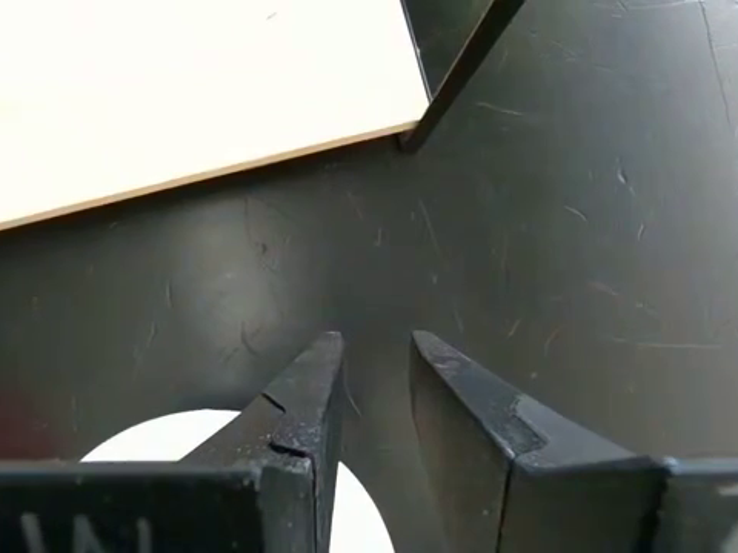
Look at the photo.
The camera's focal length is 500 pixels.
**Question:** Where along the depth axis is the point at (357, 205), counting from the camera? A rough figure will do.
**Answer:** 27 cm.

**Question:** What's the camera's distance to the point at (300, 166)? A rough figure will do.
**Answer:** 27 cm.

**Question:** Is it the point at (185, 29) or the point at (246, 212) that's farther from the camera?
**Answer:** The point at (246, 212).

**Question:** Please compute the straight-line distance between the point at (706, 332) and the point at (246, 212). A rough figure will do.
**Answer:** 26 cm.

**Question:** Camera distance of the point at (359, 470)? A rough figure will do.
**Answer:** 27 cm.

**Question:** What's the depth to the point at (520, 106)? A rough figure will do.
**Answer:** 29 cm.

